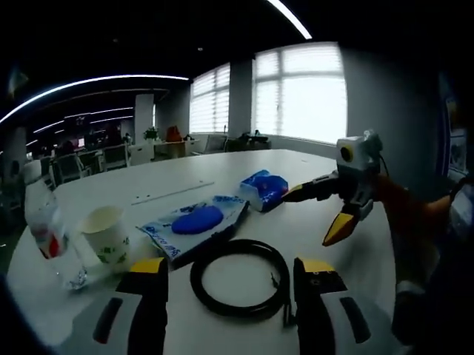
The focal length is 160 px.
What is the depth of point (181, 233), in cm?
24.7
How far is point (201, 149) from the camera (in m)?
3.394
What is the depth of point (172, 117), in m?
4.926
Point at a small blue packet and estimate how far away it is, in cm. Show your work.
Location: (264, 188)
Edges: (248, 177), (280, 203)
Size in pixels = √((280 - 248)² + (203 - 177)²) = 41 px
Physical size ≈ 10.5 cm
Distance from the camera = focal length · physical size / size in pixels = 160 · 10.5 / 41 = 41.0 cm
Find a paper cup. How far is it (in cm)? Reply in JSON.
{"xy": [107, 236], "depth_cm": 12.7}
